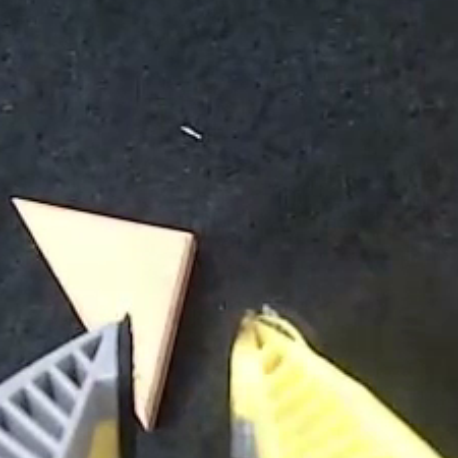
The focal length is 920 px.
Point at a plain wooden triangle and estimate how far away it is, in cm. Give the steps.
Position in the image: (112, 267)
Endpoints: (78, 315), (196, 247)
Size in pixels = sqrt((196 - 78)^2 + (315 - 247)^2) = 136 px
Real size ≈ 2.4 cm
Distance = focal length * real size / size in pixels = 920 * 2.4 / 136 = 16.2 cm
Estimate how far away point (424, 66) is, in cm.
17.6
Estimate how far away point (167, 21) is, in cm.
18.8
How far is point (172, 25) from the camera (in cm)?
18.8
